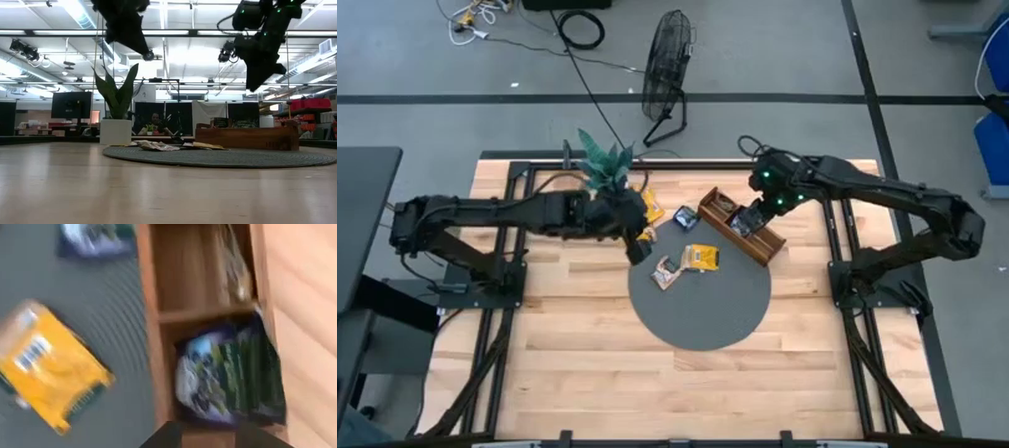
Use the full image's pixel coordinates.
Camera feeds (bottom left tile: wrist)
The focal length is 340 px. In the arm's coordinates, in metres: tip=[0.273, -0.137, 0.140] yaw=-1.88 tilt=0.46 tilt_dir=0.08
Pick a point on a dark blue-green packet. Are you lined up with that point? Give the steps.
Dark blue-green packet: at (229, 378)
Going straight down, the gripper lands at: (225, 417)
Offset right in the image: about 0.003 m
Offset up in the image: about 0.023 m
Image right, in the arm's axes = (cos(yaw), sin(yaw)) = (cos(-1.88), sin(-1.88)) = (-0.304, -0.953)
Image up, in the arm's axes = (-sin(yaw), cos(yaw)) = (0.953, -0.304)
Move = offset right * image right + offset up * image up = 0.003 * (-0.304, -0.953) + 0.023 * (0.953, -0.304) = (0.021, -0.010) m
Target = tip + move = (0.273, -0.137) + (0.021, -0.010) = (0.294, -0.147) m
Length of the move = sqrt(0.021^2 + (-0.010)^2) = 0.023 m
Lined up (within 0.02 m)? 0.023 >= 0.02, so no
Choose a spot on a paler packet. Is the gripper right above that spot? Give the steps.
Paler packet: at (235, 266)
Going straight down, the gripper lands at: (225, 417)
Offset right in the image: about 0.006 m
Offset up in the image: about 0.100 m
Image right, in the arm's axes = (cos(yaw), sin(yaw)) = (cos(-1.88), sin(-1.88)) = (-0.304, -0.953)
Image up, in the arm's axes = (-sin(yaw), cos(yaw)) = (0.953, -0.304)
Move = offset right * image right + offset up * image up = 0.006 * (-0.304, -0.953) + 0.100 * (0.953, -0.304) = (0.093, -0.036) m
Target = tip + move = (0.273, -0.137) + (0.093, -0.036) = (0.366, -0.173) m
Length of the move = sqrt(0.093^2 + (-0.036)^2) = 0.100 m
Lined up (within 0.02 m)? 0.100 >= 0.02, so no
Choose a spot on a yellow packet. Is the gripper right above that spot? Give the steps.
Yellow packet: at (46, 365)
Going straight down, the gripper lands at: (225, 417)
Offset right in the image: about -0.140 m
Offset up in the image: about 0.036 m
Image right, in the arm's axes = (cos(yaw), sin(yaw)) = (cos(-1.88), sin(-1.88)) = (-0.304, -0.953)
Image up, in the arm's axes = (-sin(yaw), cos(yaw)) = (0.953, -0.304)
Move = offset right * image right + offset up * image up = -0.140 * (-0.304, -0.953) + 0.036 * (0.953, -0.304) = (0.077, 0.122) m
Target = tip + move = (0.273, -0.137) + (0.077, 0.122) = (0.350, -0.015) m
Length of the move = sqrt(0.077^2 + 0.122^2) = 0.144 m
Lined up (within 0.02 m)? 0.144 >= 0.02, so no
